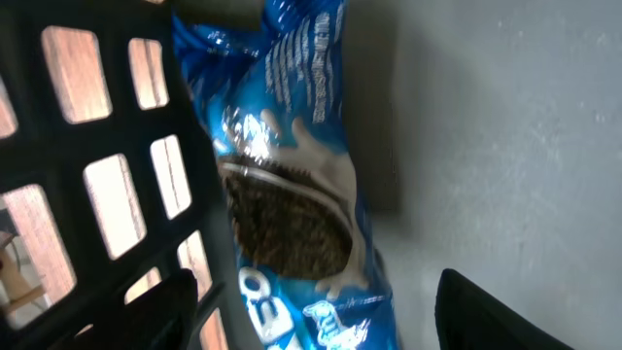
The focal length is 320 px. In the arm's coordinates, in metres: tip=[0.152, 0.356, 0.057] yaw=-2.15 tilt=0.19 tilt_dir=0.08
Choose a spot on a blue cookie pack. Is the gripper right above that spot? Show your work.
Blue cookie pack: at (262, 76)
Going straight down, the gripper lands at: (312, 271)
Error right in the picture: about -0.017 m
Error up in the picture: about 0.061 m
Picture right, in the arm's axes = (cos(yaw), sin(yaw)) = (cos(-2.15), sin(-2.15)) = (-0.547, -0.837)
Picture up, in the arm's axes = (-sin(yaw), cos(yaw)) = (0.837, -0.547)
Move = error right * picture right + error up * picture up = -0.017 * (-0.547, -0.837) + 0.061 * (0.837, -0.547) = (0.060, -0.019) m
Target = tip + move = (0.152, 0.356) + (0.060, -0.019) = (0.212, 0.337) m
Distance to move = sqrt(0.060^2 + (-0.019)^2) = 0.063 m
Lined up (within 0.02 m)? 0.063 >= 0.02, so no
